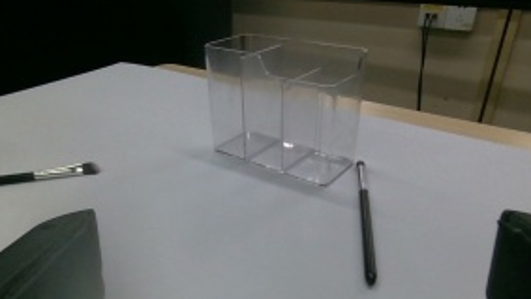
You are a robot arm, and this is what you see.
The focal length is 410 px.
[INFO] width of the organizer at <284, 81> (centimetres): 13
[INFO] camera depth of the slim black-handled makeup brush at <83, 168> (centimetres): 37
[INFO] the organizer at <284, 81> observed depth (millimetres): 311
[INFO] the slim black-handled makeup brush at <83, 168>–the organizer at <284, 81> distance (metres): 0.20
